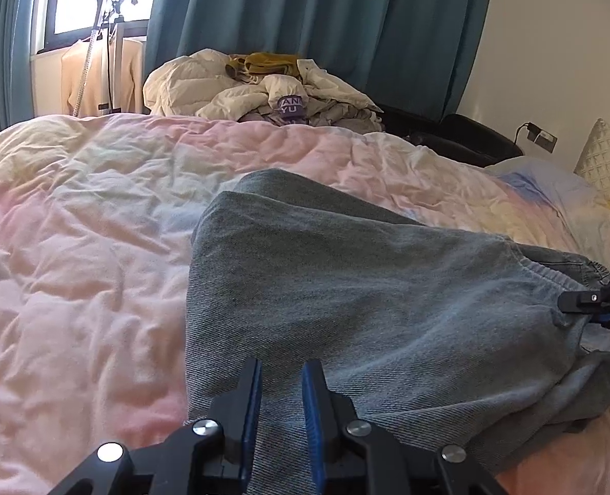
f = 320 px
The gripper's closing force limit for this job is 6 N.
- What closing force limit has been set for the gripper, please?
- The gripper's closing force limit is 6 N.
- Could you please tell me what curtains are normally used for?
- Curtains are normally used to block light and give privacy at a window.
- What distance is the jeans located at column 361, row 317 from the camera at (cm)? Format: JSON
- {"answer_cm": 18}
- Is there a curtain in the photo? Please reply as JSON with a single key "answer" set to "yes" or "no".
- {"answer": "yes"}
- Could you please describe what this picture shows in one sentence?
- A dark gripper is in front of a piece of blue-grey denim clothing lying on a pastel-coloured bed cover, with a pile of clothes, dark teal curtains and a window in the background.
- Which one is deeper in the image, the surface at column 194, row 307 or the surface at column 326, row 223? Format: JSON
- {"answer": "surface at column 326, row 223"}
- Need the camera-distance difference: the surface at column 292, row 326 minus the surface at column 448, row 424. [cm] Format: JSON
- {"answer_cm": 5}
